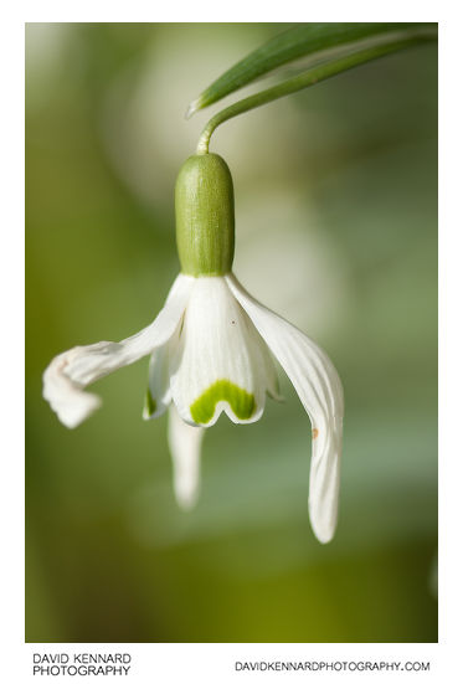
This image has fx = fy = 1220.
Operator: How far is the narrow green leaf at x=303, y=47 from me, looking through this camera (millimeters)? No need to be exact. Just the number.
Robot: 88
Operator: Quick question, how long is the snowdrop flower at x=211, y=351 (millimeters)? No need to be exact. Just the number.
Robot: 29
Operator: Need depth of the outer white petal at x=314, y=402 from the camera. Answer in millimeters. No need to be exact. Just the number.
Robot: 89
